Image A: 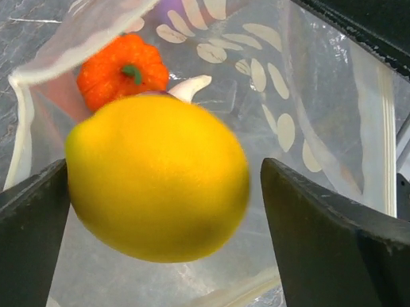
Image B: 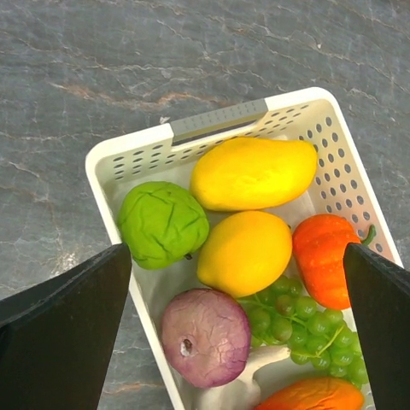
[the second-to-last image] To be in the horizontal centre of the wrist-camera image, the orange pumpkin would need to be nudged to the right.
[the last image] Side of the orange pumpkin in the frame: right.
